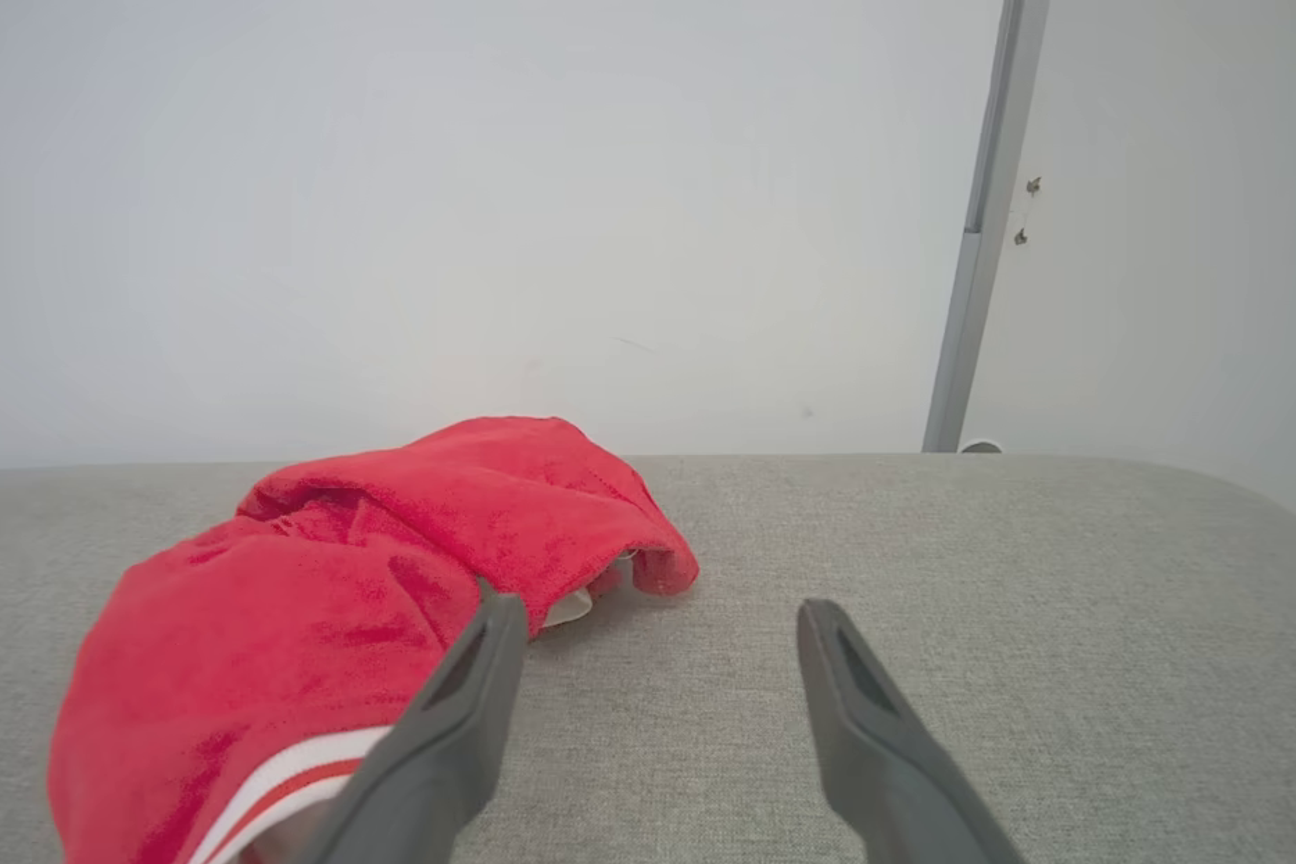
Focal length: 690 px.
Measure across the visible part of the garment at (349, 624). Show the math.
Actual size ~ 20.0 cm
Opposite edges: (64, 852), (585, 437)
Size in pixels = sqrt((585 - 64)**2 + (852 - 437)**2) = 666 px
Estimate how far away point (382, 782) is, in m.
0.075
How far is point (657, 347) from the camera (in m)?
0.520
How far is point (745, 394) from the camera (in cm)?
53.9
